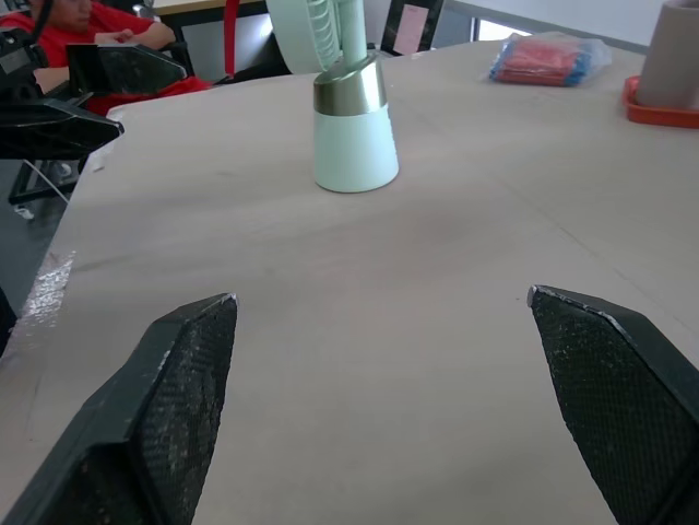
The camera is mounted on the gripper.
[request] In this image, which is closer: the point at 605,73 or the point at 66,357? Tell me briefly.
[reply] The point at 66,357.
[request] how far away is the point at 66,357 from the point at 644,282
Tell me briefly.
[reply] Looks like 35.3 cm.
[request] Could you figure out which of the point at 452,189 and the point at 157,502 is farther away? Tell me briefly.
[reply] It would be the point at 452,189.
